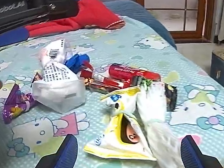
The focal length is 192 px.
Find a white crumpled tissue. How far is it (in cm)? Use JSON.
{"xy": [161, 132], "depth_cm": 20.7}
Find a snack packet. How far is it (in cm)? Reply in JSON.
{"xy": [121, 141], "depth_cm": 21.0}
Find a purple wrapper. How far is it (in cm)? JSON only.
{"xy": [16, 103], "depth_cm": 27.1}
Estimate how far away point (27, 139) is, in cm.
23.7
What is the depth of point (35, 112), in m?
0.29
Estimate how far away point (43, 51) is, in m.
0.34
